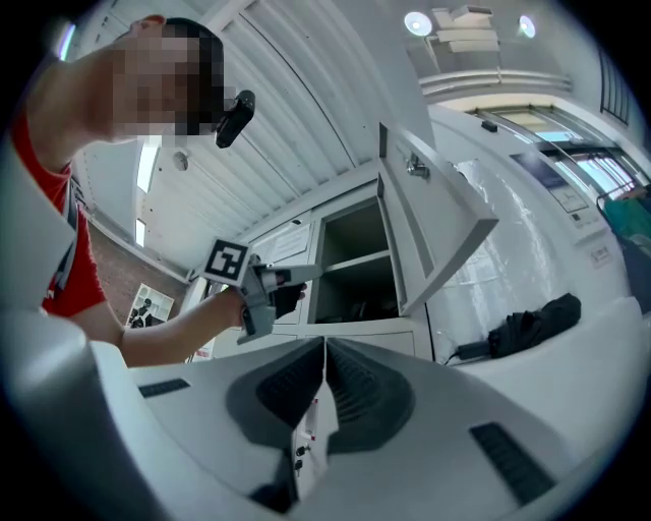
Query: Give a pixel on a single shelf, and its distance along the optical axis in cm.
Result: (355,262), 49 cm
